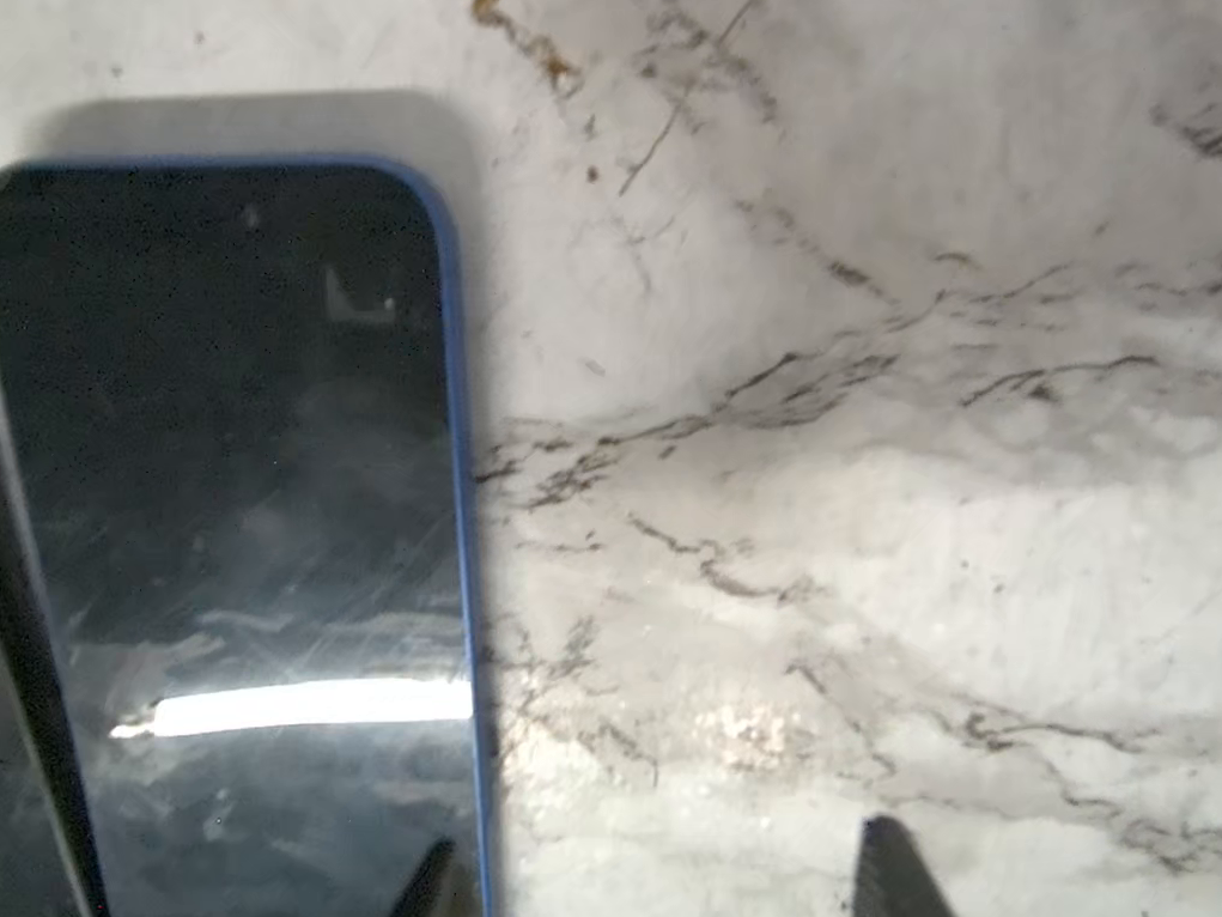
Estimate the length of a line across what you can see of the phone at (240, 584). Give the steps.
Real size ≈ 7.1 cm
Edge pixels: (44, 597), (472, 570)
Apparent size = sqrt((472 - 44)^2 + (597 - 570)^2) = 429 px
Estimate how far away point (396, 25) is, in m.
0.12
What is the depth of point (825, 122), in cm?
11.8
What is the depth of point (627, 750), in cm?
14.4
